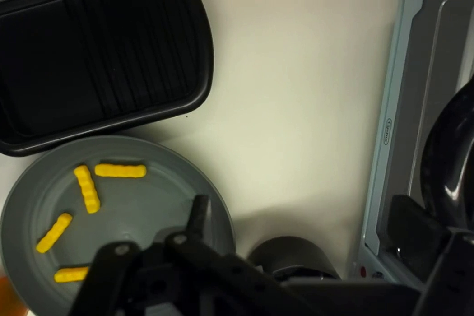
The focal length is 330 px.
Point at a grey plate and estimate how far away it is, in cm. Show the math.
Position in the image: (147, 202)
Opposite edges: (2, 259), (203, 175)
Span in pixels = √((203 − 2)² + (259 − 175)²) = 218 px
Actual span ≈ 23.9 cm
Distance from the camera = focal length × actual span ÷ span in pixels = 330 × 23.9 ÷ 218 = 36.2 cm
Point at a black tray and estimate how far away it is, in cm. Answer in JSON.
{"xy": [69, 69], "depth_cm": 34.9}
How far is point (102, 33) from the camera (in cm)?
34.1
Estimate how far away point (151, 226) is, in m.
0.390
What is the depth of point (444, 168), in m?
0.199
